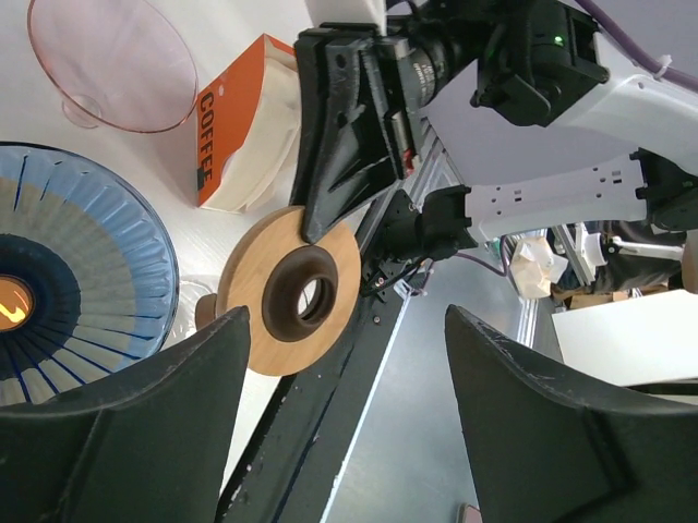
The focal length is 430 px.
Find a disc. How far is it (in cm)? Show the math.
Location: (273, 267)
Opposite edges: (256, 371), (307, 243)
Span in the image = √((307 − 256)² + (371 − 243)²) = 138 px
True span ≈ 9.1 cm
Depth = focal length × true span ÷ span in the image = 430 × 9.1 ÷ 138 = 28.4 cm
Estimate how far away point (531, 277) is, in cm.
99.4
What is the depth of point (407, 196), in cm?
71.4
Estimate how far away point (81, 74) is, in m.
0.375
